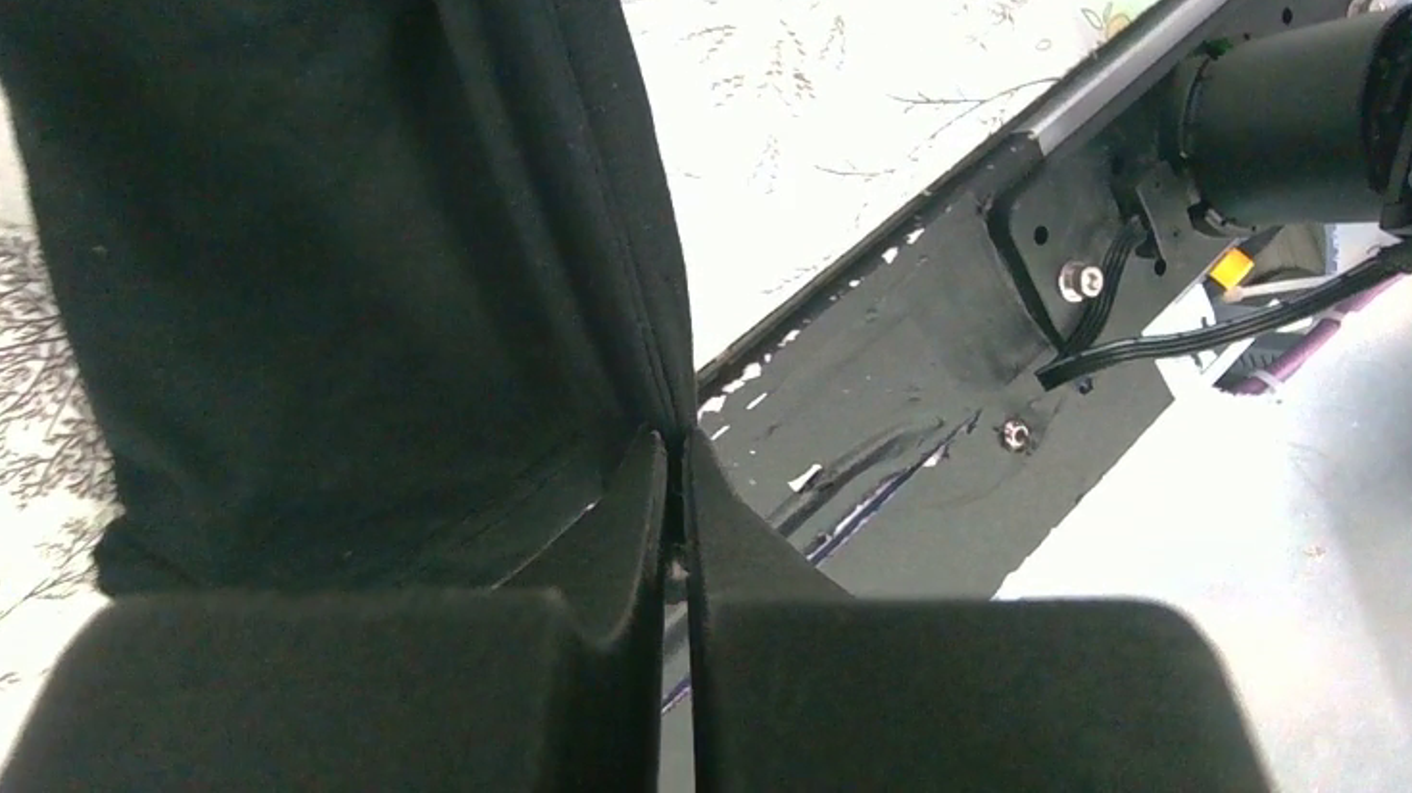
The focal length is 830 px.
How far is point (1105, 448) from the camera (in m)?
0.288
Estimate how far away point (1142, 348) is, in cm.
28.2
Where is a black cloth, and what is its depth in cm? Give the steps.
Pixel: (312, 54)
Endpoints: (48, 268), (650, 117)
Span in the image = √((650 - 48)² + (268 - 117)²) = 621 px
True span ≈ 12.7 cm
Distance = focal length × true span / span in the image = 830 × 12.7 / 621 = 17.0 cm
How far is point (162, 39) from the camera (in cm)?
16.9
